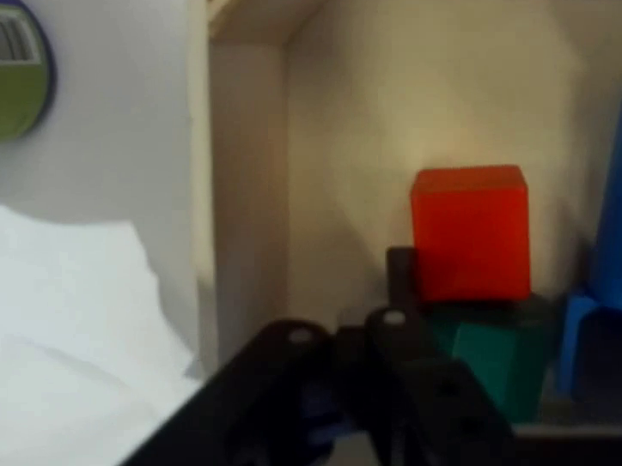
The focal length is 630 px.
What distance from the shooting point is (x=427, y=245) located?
0.167 meters

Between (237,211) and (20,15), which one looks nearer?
(237,211)

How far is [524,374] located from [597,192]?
0.061m

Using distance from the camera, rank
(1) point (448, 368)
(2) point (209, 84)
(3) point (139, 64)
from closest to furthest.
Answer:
(1) point (448, 368) → (2) point (209, 84) → (3) point (139, 64)

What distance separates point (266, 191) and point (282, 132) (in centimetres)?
2.1

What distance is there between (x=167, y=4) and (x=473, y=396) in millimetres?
161

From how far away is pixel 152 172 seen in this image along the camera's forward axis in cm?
21.7

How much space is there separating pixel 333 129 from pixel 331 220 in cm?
3.0

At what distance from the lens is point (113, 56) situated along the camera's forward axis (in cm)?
21.0

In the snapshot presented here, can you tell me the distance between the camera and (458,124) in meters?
0.185

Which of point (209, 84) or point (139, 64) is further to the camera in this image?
point (139, 64)

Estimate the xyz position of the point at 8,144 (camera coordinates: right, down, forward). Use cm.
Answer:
(-10.3, -3.1, 22.6)

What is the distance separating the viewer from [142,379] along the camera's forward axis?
0.781 feet

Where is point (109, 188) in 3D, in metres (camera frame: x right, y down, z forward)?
(-0.068, -0.015, 0.222)

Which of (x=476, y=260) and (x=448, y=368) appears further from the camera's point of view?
(x=476, y=260)

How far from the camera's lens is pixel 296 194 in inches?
7.98

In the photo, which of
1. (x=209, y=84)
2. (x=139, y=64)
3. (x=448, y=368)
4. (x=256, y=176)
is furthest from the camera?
(x=139, y=64)

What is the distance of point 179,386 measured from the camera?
23.6 centimetres

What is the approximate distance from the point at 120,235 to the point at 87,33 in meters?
0.068

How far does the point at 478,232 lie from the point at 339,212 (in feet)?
0.171

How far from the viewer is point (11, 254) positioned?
0.236 metres

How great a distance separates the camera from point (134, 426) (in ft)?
0.800

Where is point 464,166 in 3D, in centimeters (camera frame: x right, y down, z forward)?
(4.6, -2.0, 18.7)
